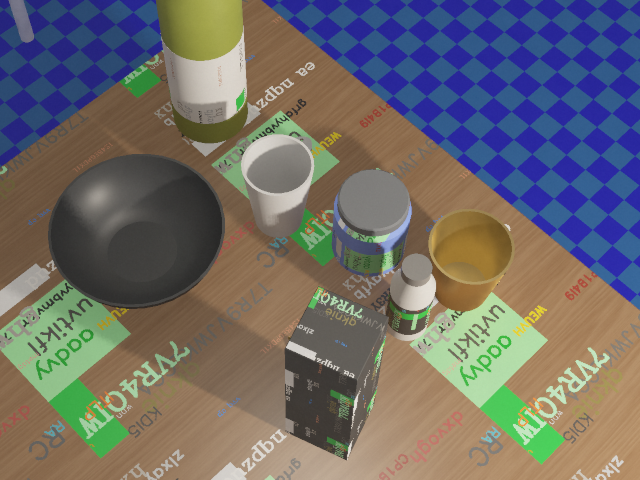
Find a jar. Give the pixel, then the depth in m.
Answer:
[371, 222], 1.195 m

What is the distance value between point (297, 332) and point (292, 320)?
0.24 metres

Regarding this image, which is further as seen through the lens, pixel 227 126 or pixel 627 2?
pixel 627 2

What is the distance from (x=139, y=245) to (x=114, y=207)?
53mm

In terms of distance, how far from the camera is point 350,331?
3.331 ft

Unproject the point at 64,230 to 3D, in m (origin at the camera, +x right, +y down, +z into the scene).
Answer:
(-0.275, -0.010, 1.260)

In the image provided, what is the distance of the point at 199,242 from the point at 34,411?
0.819ft

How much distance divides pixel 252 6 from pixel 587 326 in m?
0.57

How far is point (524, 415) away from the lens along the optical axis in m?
1.21

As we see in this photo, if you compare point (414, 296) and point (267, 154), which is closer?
point (414, 296)

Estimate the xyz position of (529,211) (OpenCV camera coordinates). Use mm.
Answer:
(405, -55, 2265)

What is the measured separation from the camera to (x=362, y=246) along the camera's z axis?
1.22 metres

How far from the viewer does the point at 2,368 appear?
121.9 centimetres

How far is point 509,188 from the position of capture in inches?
90.12

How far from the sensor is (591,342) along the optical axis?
1.25m

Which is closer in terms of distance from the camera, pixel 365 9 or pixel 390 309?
pixel 390 309

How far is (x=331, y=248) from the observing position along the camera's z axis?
1296 millimetres

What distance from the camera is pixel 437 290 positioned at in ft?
4.08

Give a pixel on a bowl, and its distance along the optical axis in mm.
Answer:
(136,231), 1297 mm
